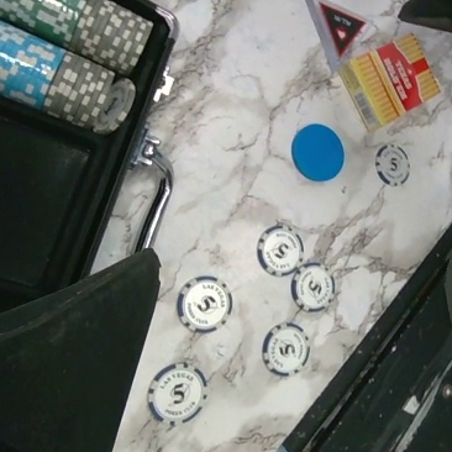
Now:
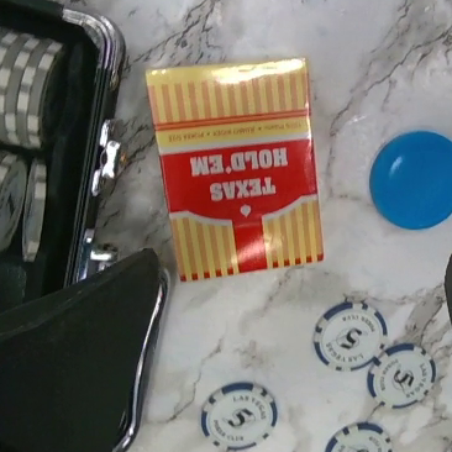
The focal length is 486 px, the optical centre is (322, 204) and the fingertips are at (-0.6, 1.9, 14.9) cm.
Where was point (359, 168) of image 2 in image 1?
[286, 141]
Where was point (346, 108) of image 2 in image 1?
[278, 106]
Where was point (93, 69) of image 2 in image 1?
[165, 38]
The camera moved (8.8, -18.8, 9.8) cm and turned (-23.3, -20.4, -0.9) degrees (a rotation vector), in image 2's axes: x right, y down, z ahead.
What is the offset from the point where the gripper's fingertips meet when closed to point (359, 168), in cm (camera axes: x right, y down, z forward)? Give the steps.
Same point in image 1: (286, 141)
Lens distortion: small
Without the rotation = (286, 141) rotated by (23.3, 20.4, 0.9) degrees = (477, -94)
Shift in y = -94 - 168 = -262 px
Pixels from centre = -94 - 204 = -298 px
Depth = (focal length * move down - pixels from centre * move ahead) / shift = (486 * (-18.8) - (-298) * 9.8) / (-262) = (-9136.8 - (-2920.4)) / (-262) = -6216.4 / (-262) = 23.7 cm
Right of the camera = (x - centre x) * depth / focal length = (359 - 322) * 23.7 / 486 = 1.8 cm
Down from the camera = (y - centre y) * depth / focal length = (168 - 204) * 23.7 / 486 = -1.8 cm
From the fingertips = (right, down, depth) - fingertips = (1.8, -1.8, 23.7) - (-0.6, 1.9, 14.9) = (2.4, -3.7, 8.8) cm
Between the fingers? no
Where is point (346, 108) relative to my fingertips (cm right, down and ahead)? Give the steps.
Same point in image 1: (278, 106)
Lens distortion: small
Without the rotation = (278, 106) rotated by (23.3, 20.4, 0.9) degrees = (470, -143)
Shift in y = -143 - 108 = -251 px
Pixels from centre = -143 - 204 = -347 px
Depth = (focal length * move down - pixels from centre * move ahead) / shift = (486 * (-18.8) - (-347) * 9.8) / (-251) = (-9136.8 - (-3400.6)) / (-251) = -5736.2 / (-251) = 22.9 cm
Right of the camera = (x - centre x) * depth / focal length = (346 - 322) * 22.9 / 486 = 1.1 cm
Down from the camera = (y - centre y) * depth / focal length = (108 - 204) * 22.9 / 486 = -4.5 cm
From the fingertips = (right, down, depth) - fingertips = (1.1, -4.5, 22.9) - (-0.6, 1.9, 14.9) = (1.7, -6.4, 8.0) cm
Between the fingers? no
